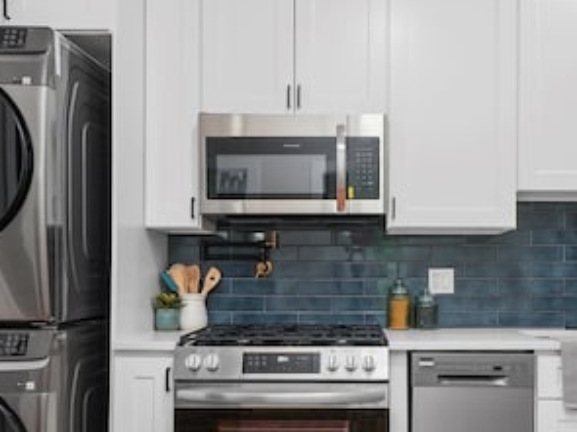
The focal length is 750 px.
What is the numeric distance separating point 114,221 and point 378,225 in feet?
3.74

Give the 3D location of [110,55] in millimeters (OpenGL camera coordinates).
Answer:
(-671, 607, -3014)

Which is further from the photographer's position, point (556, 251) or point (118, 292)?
point (556, 251)

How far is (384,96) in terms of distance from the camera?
298cm

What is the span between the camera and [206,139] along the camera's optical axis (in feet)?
9.67

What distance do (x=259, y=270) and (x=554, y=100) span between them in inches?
55.6

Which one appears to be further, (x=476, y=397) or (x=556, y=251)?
(x=556, y=251)

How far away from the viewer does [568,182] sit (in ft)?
9.56

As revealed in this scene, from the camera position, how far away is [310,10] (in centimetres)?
301

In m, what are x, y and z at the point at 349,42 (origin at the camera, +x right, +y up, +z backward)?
(0.24, 0.68, -3.00)

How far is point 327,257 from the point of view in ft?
10.8

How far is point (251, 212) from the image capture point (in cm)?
293

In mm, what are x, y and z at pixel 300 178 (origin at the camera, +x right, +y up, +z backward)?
(49, 140, -2913)

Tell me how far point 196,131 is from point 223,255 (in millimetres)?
587

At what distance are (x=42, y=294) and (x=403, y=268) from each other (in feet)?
5.00

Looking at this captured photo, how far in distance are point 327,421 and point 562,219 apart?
146 centimetres

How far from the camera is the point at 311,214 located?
2.94m

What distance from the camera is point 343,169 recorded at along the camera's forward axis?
2.88 meters

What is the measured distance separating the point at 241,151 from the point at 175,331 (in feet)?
2.54

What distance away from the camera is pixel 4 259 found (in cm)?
244
